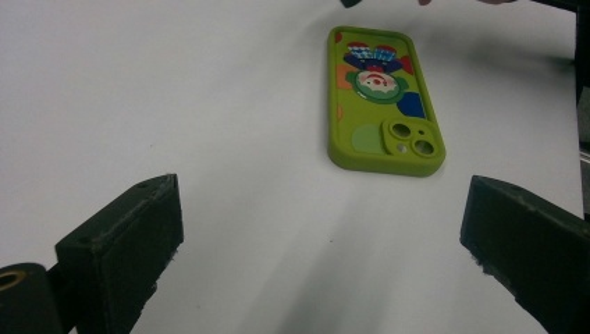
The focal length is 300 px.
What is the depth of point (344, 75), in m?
0.232
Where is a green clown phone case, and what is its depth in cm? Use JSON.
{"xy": [386, 138], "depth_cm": 19.5}
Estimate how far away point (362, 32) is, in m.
0.270
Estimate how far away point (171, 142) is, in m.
0.195
